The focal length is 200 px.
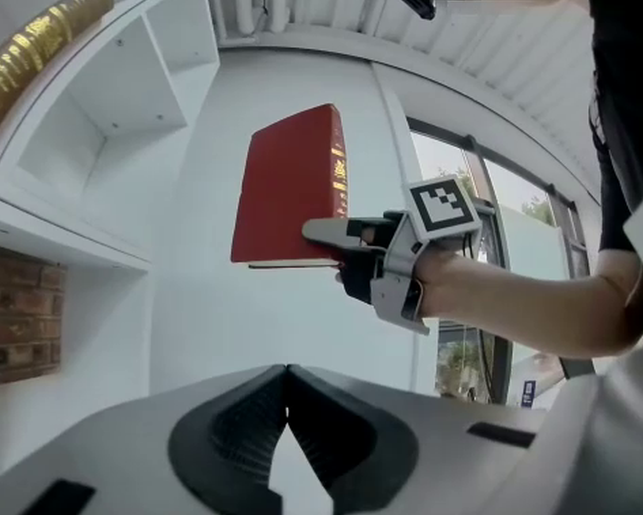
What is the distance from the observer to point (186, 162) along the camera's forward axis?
2.261ft

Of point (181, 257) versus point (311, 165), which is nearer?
point (311, 165)

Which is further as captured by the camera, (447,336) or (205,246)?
(447,336)

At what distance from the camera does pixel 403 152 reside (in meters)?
0.900

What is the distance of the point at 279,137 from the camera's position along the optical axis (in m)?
0.318

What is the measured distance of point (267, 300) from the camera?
2.104ft

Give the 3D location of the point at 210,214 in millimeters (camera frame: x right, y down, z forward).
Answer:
(-398, -164, 665)

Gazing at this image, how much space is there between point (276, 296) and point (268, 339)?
0.463 feet

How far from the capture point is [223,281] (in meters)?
0.625

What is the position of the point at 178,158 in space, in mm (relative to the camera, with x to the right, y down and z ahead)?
(-290, -216, 343)

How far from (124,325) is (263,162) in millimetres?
373

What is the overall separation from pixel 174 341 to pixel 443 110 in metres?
2.195

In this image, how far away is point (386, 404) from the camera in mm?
66

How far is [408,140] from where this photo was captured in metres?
0.930

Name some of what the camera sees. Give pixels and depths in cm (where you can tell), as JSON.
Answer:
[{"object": "book side-on", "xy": [284, 186], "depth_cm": 29.2}, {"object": "gold-spined book", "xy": [27, 63]}]

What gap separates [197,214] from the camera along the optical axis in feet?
2.148

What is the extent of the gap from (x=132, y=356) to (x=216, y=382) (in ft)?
1.087

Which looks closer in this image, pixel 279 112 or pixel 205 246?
pixel 205 246
